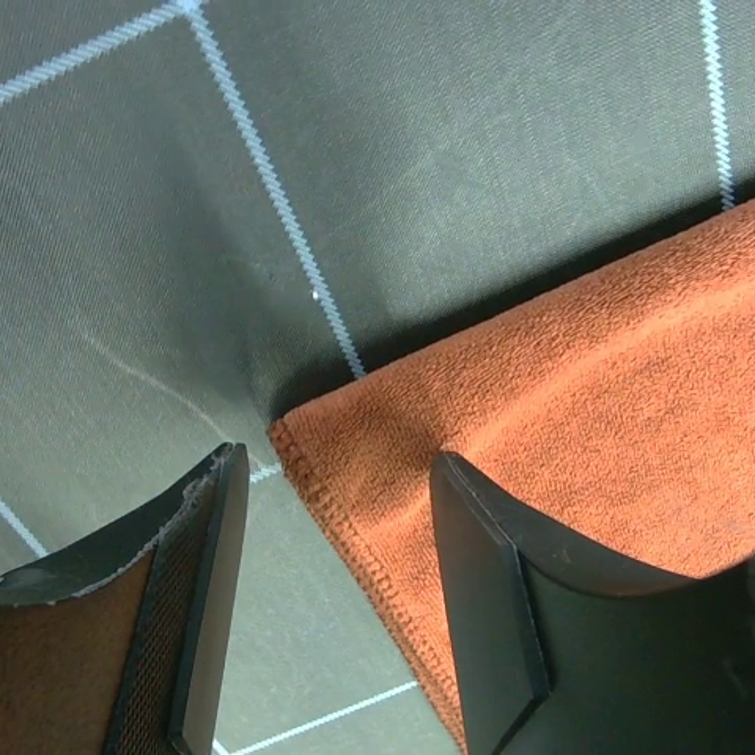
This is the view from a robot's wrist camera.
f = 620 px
Query: What lateral correction lines the TCP up with the rust-brown towel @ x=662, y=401?
Options: left by 9 centimeters | right by 9 centimeters
Result: right by 9 centimeters
Query: Along the gripper's pointing direction, how far is the fingertip plane from the rust-brown towel? In centimeters, please. Roughly is fine.
Result: 2 centimeters.
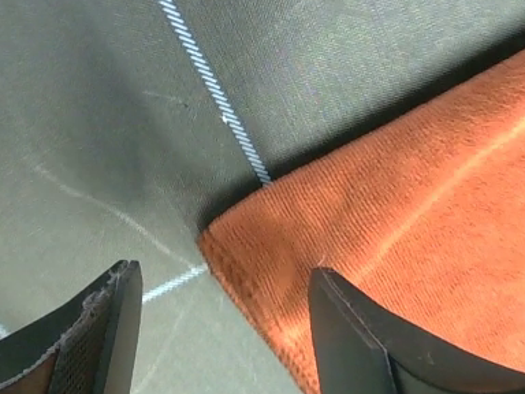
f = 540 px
Query: What lateral correction lines the TCP up with the rust-brown towel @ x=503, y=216?
Options: right by 9 centimeters | left by 9 centimeters
Result: right by 9 centimeters
Query: Along the gripper's pointing direction, how far is the fingertip plane from the rust-brown towel? In centimeters, please. Roughly is fine.
Result: 3 centimeters.
